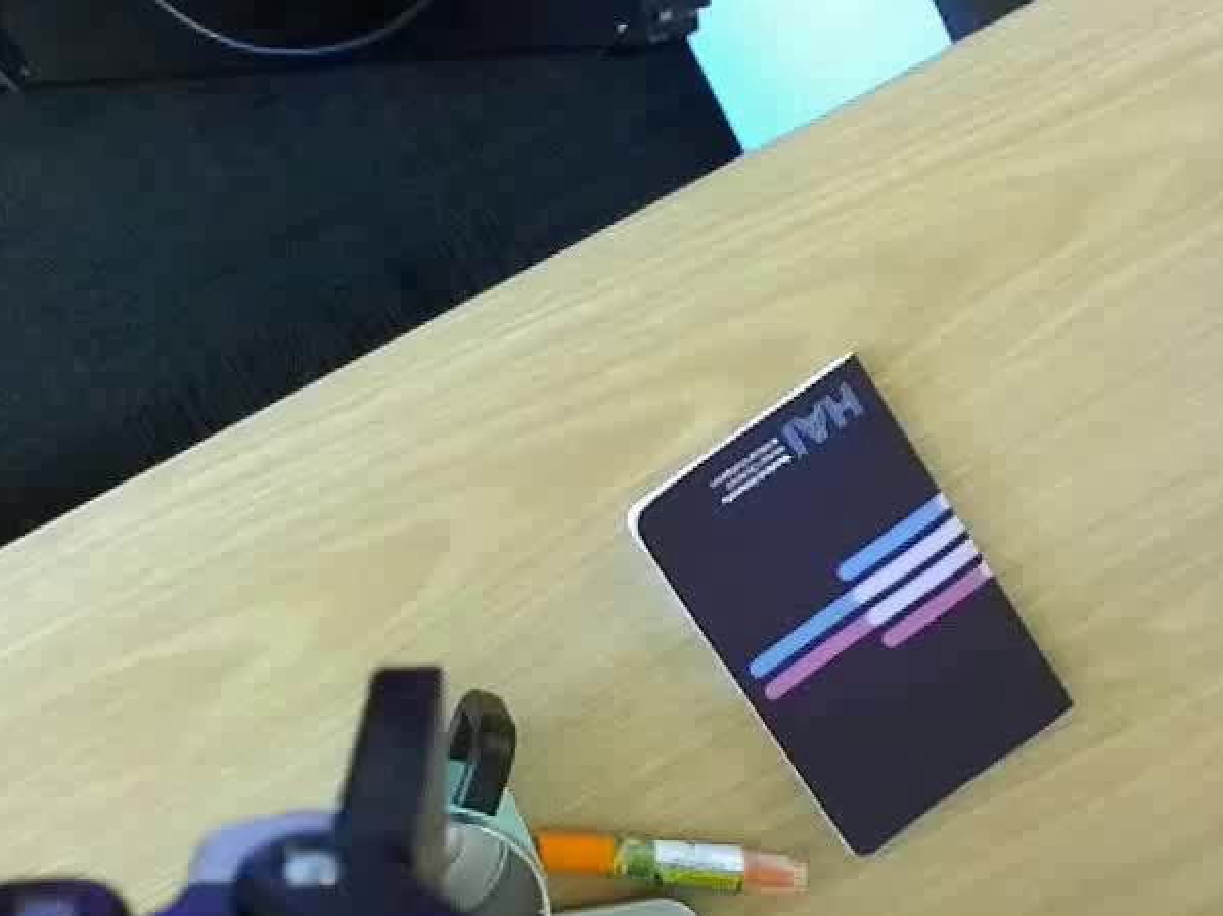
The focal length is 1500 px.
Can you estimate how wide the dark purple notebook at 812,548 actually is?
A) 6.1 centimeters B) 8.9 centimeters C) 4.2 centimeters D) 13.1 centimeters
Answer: D
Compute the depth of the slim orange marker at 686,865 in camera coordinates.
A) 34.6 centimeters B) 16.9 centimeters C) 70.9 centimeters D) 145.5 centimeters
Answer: C
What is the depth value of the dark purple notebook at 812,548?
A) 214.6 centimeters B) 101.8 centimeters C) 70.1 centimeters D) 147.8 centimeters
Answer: C
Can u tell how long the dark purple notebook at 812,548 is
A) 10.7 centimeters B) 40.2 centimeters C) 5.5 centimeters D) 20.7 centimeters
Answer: D
